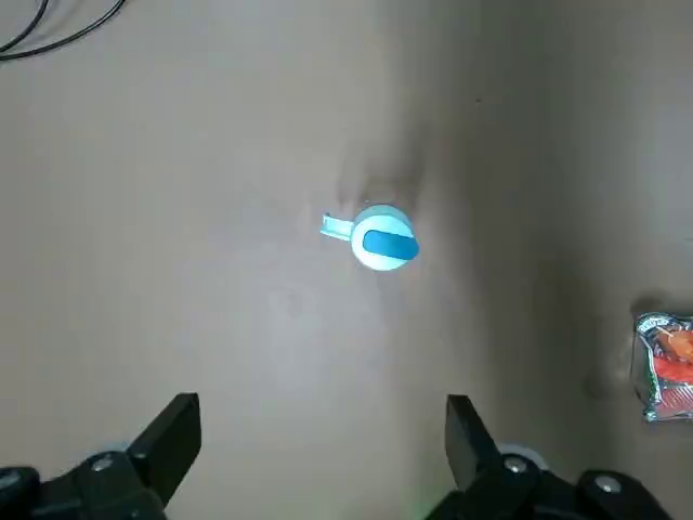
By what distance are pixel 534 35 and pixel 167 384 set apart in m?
0.721

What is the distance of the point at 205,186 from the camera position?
594 millimetres

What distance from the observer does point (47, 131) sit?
0.590 m

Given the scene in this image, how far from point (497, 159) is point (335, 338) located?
0.341 metres

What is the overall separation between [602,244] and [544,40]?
28.4 cm

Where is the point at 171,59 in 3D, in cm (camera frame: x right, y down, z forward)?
(-23.9, -28.0, 56.4)

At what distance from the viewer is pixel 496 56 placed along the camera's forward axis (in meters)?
0.544

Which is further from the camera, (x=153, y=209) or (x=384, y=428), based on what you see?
(x=384, y=428)

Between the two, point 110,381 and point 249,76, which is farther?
point 110,381

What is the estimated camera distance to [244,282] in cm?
61.8

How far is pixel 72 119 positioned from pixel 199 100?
187 mm

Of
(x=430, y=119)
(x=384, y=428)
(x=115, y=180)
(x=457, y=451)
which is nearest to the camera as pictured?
(x=457, y=451)

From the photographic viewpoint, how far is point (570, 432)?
25.12 inches

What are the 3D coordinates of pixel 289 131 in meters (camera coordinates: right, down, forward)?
(-0.080, -0.184, 0.574)

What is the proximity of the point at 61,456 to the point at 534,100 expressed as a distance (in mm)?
906

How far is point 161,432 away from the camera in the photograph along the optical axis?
0.373ft

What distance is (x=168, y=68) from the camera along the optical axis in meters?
0.567

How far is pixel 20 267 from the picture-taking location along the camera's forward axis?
62.9 cm

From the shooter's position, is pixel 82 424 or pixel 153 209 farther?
pixel 82 424

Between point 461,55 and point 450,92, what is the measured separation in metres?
0.047

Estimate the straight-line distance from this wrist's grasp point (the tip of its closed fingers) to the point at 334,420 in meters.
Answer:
0.531

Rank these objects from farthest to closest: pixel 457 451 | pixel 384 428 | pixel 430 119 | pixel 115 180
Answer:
pixel 384 428 > pixel 115 180 > pixel 430 119 > pixel 457 451

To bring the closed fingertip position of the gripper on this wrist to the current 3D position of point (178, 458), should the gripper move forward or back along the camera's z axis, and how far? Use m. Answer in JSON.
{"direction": "back", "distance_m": 0.032}

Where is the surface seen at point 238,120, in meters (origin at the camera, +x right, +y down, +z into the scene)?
(-0.150, -0.199, 0.575)

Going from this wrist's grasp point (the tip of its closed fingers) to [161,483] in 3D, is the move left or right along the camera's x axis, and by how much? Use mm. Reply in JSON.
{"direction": "left", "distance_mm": 43}

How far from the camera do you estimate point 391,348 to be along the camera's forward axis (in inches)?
24.63

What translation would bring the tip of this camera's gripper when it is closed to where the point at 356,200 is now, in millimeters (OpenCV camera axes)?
(20, -141, 432)
